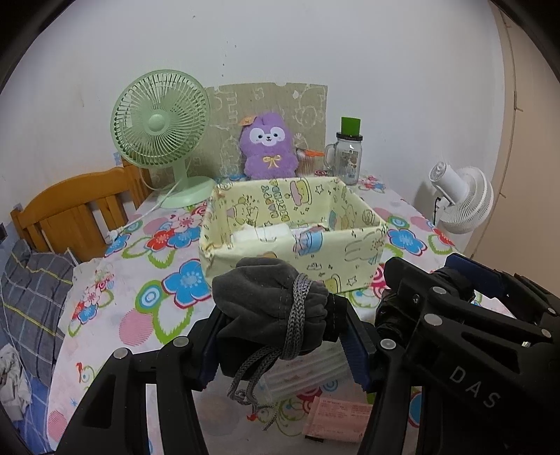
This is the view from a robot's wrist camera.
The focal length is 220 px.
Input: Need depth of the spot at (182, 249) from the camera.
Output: 34 cm
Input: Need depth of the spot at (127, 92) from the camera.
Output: 25 cm
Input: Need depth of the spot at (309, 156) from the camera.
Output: 56 cm
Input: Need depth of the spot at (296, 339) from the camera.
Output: 9 cm
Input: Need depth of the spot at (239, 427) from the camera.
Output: 14 cm
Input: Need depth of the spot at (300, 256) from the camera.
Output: 20 cm
